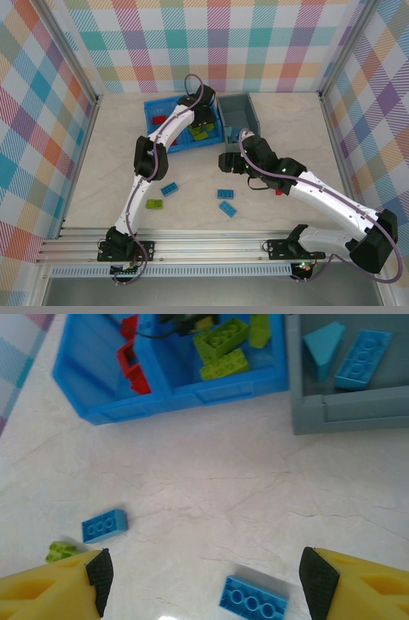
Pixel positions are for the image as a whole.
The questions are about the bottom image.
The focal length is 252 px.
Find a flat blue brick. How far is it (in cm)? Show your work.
Position in the image: (367, 355)
Opposite edges: (346, 389), (377, 331)
Span in the image = sqrt((377 - 346)^2 + (389 - 331)^2) = 66 px
Real span: about 6.8 cm
Depth = focal length * real span / span in the image = 252 * 6.8 / 66 = 26.0 cm
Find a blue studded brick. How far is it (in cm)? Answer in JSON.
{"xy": [254, 598], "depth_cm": 25.0}
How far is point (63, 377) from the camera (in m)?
0.346
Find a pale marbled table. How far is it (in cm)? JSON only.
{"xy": [211, 474], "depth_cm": 32.9}
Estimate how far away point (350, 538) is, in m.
0.249
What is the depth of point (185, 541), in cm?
31.6
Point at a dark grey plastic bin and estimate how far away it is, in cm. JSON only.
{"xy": [345, 412], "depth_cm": 23.6}
